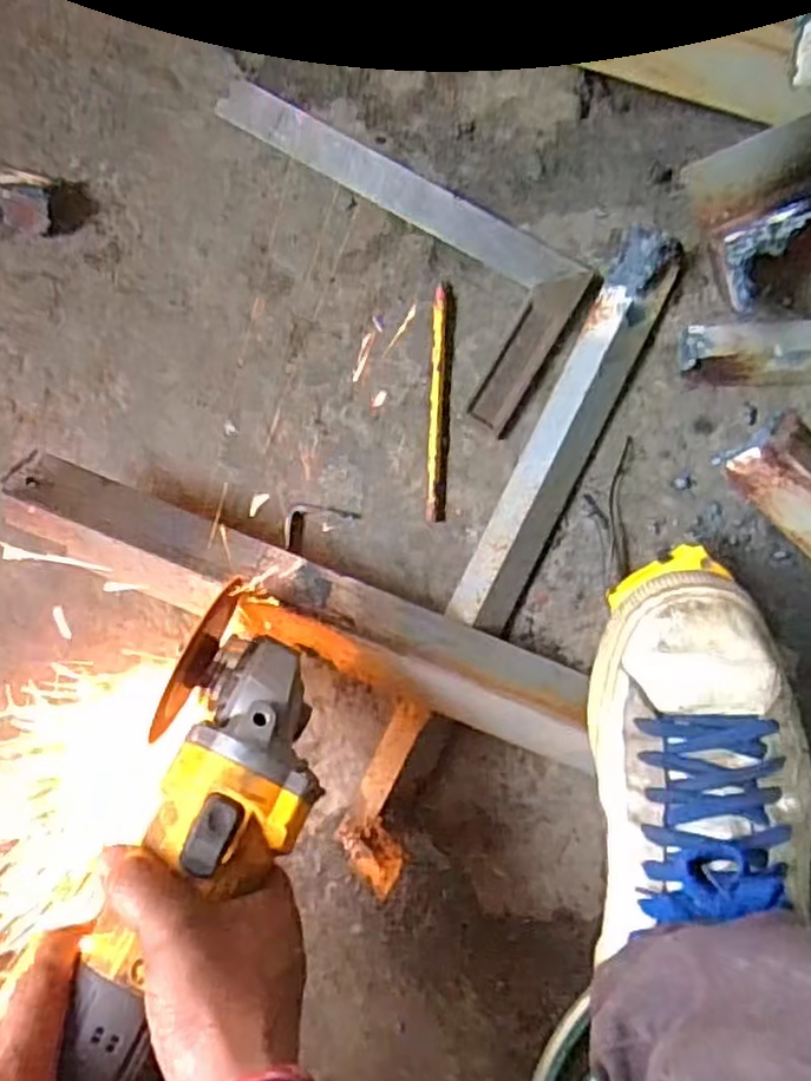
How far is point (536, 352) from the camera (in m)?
0.50
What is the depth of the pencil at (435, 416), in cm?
50.6
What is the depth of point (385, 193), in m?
0.50
